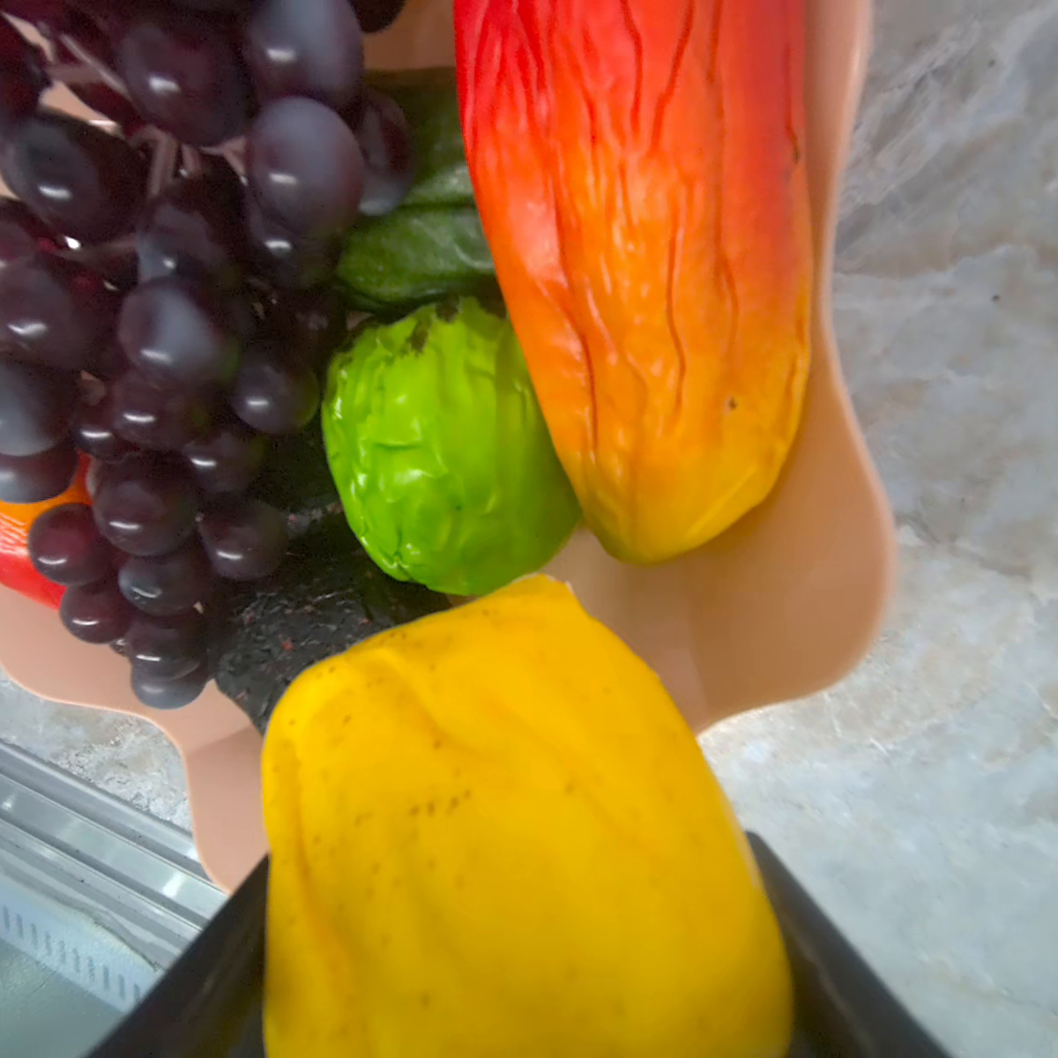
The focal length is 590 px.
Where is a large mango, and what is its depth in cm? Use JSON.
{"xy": [570, 828], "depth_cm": 6.6}
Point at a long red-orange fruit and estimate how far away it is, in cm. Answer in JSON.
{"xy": [629, 104], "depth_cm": 7.5}
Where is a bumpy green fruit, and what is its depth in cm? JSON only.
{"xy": [447, 468], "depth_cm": 11.8}
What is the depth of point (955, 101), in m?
0.13
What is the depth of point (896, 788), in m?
0.17
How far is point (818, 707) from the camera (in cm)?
17.4
